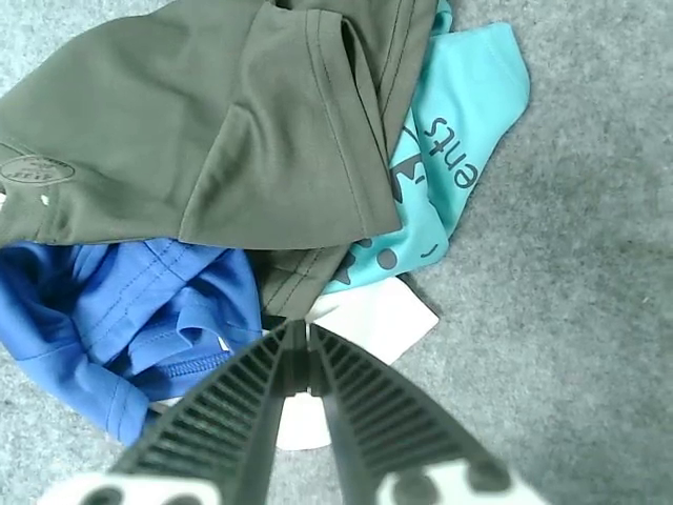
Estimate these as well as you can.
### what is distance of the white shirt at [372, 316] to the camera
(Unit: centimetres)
Roughly 24.9 cm.

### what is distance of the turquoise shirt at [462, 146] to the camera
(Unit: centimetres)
Roughly 25.0 cm.

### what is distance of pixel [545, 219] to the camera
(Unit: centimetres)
Roughly 26.0 cm.

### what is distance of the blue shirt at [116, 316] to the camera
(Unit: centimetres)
Roughly 22.0 cm.

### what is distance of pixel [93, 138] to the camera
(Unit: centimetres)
Roughly 23.5 cm.

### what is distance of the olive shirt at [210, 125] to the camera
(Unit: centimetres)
Roughly 24.1 cm.

